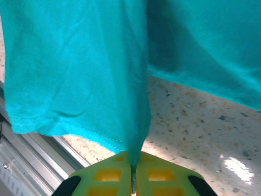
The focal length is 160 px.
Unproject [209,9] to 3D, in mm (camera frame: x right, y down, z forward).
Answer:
(37, -43, 74)

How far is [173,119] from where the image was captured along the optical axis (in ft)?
0.329

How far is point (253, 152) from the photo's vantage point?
84mm

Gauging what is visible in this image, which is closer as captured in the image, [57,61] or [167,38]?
[167,38]

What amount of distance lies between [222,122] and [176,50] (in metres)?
0.047

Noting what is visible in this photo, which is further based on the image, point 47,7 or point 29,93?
point 29,93

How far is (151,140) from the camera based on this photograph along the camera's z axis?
0.111 m

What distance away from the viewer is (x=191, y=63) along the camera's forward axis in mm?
86

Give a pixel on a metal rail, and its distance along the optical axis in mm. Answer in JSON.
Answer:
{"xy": [32, 151], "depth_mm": 192}

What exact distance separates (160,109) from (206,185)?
2.09 inches

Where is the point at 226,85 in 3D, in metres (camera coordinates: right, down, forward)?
(0.049, -0.007, 0.081)

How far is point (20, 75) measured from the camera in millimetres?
146

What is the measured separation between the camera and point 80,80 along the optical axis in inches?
4.69

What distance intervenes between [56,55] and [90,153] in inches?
3.43

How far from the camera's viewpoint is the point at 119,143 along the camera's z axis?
0.117m

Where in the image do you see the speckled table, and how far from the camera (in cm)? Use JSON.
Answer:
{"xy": [195, 122], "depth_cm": 9.4}

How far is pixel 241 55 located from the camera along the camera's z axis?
7.4 centimetres

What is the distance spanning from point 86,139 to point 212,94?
0.099 meters
